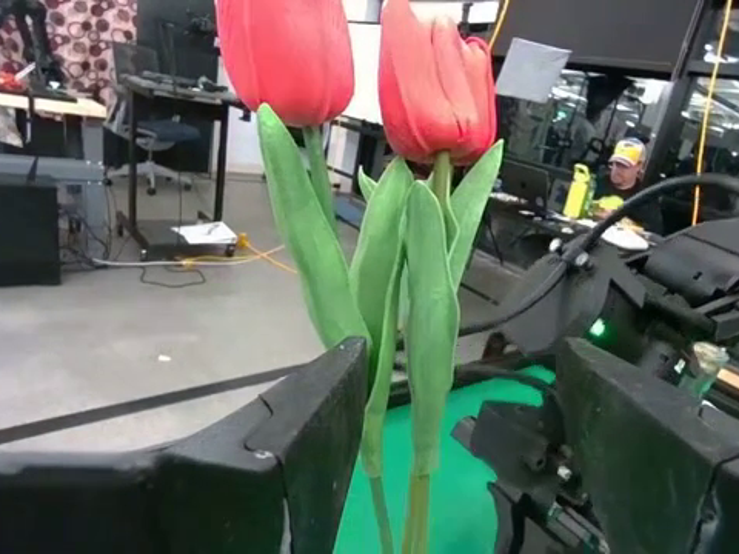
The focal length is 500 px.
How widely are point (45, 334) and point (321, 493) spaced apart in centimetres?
238.9

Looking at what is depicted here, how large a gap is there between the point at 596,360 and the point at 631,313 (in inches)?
8.91

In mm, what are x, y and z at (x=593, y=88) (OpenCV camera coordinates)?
(1554, -1308, 3333)

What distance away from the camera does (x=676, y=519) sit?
6.0 centimetres

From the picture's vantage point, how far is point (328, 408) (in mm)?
75

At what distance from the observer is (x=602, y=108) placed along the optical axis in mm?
3301

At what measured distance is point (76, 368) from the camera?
6.263 ft

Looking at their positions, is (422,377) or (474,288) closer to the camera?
(422,377)

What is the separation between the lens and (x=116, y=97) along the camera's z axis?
286.2 cm

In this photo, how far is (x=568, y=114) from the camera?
3479 millimetres

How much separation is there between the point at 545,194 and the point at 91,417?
6.634ft

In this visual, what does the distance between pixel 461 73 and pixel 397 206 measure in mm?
46

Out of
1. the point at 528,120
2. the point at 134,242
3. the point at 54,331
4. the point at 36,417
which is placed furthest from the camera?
the point at 528,120

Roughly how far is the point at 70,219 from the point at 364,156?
2.726 m

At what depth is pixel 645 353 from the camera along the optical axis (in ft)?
0.954

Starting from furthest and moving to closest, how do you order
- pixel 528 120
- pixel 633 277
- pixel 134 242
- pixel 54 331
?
pixel 528 120
pixel 134 242
pixel 54 331
pixel 633 277

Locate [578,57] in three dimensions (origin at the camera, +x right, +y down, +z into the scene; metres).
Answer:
(1.420, -1.493, 3.279)

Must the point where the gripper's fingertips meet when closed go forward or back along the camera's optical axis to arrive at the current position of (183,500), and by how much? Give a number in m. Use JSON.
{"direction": "back", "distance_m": 0.071}

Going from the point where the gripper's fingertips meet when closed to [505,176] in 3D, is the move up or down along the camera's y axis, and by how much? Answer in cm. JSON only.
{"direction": "up", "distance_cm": 52.9}

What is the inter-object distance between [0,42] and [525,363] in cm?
318.9

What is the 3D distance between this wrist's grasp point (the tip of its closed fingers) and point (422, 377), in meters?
0.054

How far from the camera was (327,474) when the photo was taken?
7.4cm

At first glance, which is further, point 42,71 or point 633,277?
point 42,71

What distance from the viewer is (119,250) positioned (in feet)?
9.619

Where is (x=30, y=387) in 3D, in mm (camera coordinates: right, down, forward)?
(-1141, 373, 1774)

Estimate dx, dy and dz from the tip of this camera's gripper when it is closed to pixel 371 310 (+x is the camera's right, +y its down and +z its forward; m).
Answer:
(-0.019, -0.010, 0.046)

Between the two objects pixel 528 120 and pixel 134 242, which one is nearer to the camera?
pixel 134 242
